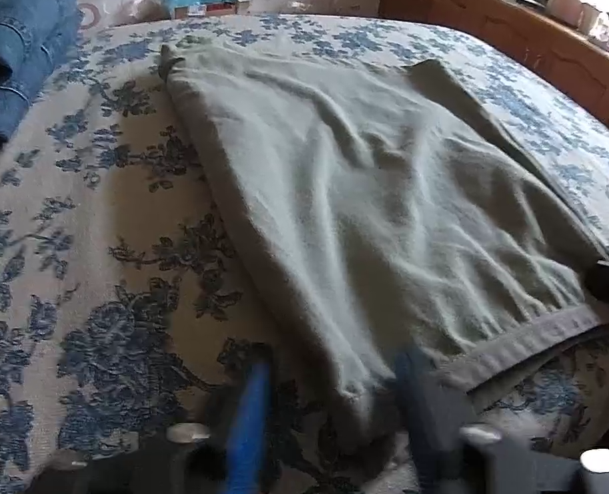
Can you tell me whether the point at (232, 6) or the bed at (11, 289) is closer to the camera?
The bed at (11, 289).
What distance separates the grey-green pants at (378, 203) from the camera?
0.165 meters.
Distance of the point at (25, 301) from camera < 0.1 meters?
Nope.
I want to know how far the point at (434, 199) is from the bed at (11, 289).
0.178 meters.
